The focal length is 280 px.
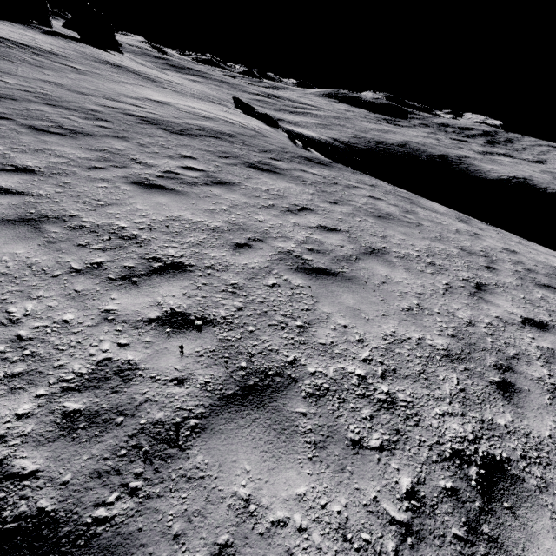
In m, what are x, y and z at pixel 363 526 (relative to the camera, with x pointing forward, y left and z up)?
(1.95, -0.60, -1.75)

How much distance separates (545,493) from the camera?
2426mm

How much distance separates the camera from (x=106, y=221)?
4.47m

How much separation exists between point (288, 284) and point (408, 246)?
12.5ft

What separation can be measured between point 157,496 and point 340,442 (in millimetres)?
1453

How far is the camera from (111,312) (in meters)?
3.00

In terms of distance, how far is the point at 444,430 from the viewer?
2.72 m

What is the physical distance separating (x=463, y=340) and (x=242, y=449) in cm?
344

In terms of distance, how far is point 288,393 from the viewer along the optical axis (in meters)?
2.68

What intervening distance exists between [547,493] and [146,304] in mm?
4257

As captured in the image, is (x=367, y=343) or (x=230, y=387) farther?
(x=367, y=343)

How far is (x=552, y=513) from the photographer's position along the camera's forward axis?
2305 mm

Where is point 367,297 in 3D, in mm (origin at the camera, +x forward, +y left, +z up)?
(4320, -1384, -304)

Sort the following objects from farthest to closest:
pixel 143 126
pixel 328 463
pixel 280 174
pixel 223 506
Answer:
1. pixel 143 126
2. pixel 280 174
3. pixel 328 463
4. pixel 223 506

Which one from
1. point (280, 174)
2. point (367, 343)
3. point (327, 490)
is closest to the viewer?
point (327, 490)

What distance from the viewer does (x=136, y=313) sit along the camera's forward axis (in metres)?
3.07

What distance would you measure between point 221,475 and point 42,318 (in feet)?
7.56

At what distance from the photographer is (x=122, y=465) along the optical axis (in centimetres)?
194

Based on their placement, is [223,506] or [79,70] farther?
[79,70]

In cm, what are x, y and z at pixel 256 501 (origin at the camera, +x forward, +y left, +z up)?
(194, 15, -156)

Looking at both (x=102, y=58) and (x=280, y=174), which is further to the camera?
(x=102, y=58)

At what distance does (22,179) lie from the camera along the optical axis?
16.3 ft

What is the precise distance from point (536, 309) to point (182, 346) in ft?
20.9
